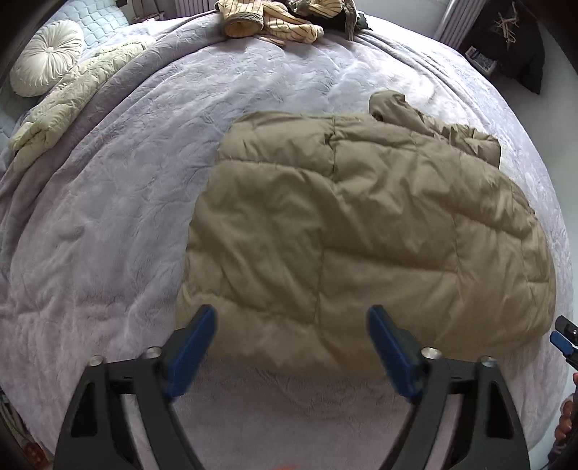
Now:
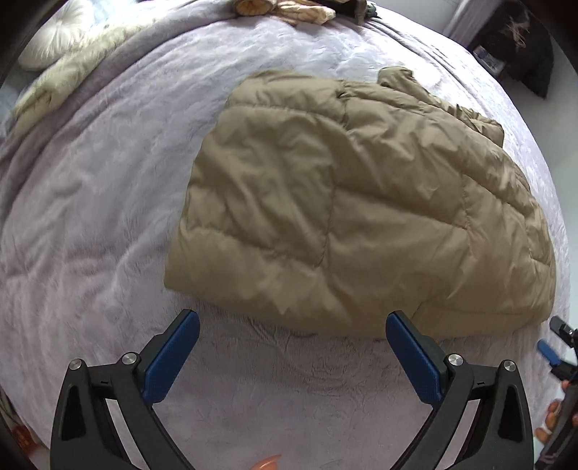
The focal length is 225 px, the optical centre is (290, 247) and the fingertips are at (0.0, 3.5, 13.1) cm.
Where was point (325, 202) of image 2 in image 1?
[314, 265]
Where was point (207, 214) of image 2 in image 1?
[207, 279]
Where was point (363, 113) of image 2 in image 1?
[352, 162]
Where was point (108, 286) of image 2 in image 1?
[120, 332]
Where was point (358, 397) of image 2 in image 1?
[354, 424]
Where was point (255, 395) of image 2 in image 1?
[261, 426]
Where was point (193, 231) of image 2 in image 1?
[195, 296]
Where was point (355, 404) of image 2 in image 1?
[352, 431]
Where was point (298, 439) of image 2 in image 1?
[300, 461]
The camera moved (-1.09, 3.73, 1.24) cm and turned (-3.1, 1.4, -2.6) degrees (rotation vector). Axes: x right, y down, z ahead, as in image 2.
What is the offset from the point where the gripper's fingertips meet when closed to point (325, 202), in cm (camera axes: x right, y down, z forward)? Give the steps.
Same point in image 1: (314, 265)
Lens distortion: small
With the camera's turn undone = (314, 265) rotated by (3.1, -1.4, 2.6) degrees = (308, 254)
Parallax in y = 254 − 202 = 52 px
Pixels from centre = 254 − 247 = 7 px
Depth = (focal length × move down − pixels from centre × move ahead) ÷ parallax = (225 × 3.73 − 7 × 1.24) ÷ 52 = (839.25 − 8.68) ÷ 52 = 830.57 ÷ 52 = 16.0 cm
Right of the camera = (x − centre x) × depth ÷ focal length = (325 − 290) × 16.0 ÷ 225 = 2.5 cm
Down from the camera = (y − centre y) × depth ÷ focal length = (202 − 247) × 16.0 ÷ 225 = -3.2 cm
From the fingertips = (right, down, depth) − fingertips = (2.5, -3.2, 16.0) − (0.0, 3.5, 13.1) = (2.5, -6.7, 2.9) cm
Between the fingers? no
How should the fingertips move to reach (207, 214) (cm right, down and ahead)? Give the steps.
Same point in image 1: (207, 279)
Lens distortion: too large to triangulate
Estimated depth ≈ 15.4 cm
Right of the camera ≈ -6.0 cm
Down from the camera ≈ -2.4 cm
From the fingertips = (right, down, depth) − fingertips = (-6.0, -2.4, 15.4) − (0.0, 3.5, 13.1) = (-6.0, -5.9, 2.3) cm
Between the fingers? no
